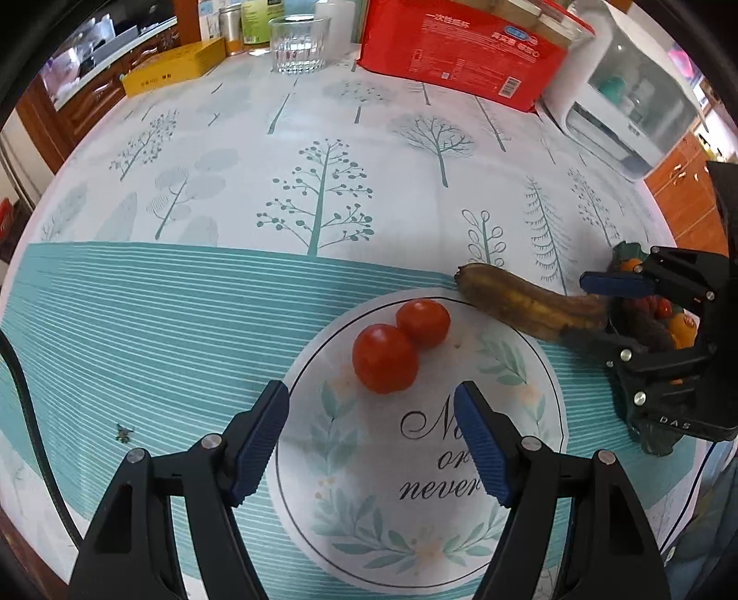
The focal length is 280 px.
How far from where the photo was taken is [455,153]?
0.239 m

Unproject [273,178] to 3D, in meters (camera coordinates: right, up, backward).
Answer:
(-0.075, 0.107, -0.199)

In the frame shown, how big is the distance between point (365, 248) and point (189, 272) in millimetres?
122

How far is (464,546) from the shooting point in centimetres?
12.6

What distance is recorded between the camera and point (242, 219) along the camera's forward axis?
18.3 cm

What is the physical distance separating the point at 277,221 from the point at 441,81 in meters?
0.330

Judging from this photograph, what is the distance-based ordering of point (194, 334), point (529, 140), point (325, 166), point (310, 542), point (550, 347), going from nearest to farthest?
point (310, 542) → point (194, 334) → point (550, 347) → point (325, 166) → point (529, 140)

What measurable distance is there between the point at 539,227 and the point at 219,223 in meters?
0.272

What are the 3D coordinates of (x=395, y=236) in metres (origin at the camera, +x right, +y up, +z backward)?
(0.020, 0.053, -0.193)

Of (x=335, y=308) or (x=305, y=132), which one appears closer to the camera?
(x=335, y=308)

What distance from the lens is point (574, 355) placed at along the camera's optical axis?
0.595 feet

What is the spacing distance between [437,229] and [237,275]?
0.474 feet

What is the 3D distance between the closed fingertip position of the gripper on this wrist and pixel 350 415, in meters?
0.030

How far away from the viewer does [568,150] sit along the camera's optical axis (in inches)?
11.88

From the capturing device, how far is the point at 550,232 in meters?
0.222

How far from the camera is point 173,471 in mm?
62

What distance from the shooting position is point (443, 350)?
169mm

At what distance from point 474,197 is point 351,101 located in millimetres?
179

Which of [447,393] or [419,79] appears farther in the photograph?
[419,79]

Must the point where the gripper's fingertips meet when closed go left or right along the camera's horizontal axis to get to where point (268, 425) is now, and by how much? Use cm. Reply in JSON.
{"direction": "left", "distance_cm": 3.5}

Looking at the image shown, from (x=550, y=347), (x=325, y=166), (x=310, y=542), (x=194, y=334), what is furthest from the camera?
(x=325, y=166)

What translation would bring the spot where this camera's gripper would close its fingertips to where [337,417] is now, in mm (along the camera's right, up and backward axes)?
(-16, -23, -18)

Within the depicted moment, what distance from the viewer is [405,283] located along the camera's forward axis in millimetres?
181

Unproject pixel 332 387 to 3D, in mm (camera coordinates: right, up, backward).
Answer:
(-19, -42, -153)

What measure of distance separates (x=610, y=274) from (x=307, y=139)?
26.9 cm

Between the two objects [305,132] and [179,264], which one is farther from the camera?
[305,132]

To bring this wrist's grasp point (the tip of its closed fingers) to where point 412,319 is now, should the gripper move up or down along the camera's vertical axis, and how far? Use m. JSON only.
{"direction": "up", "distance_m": 0.031}
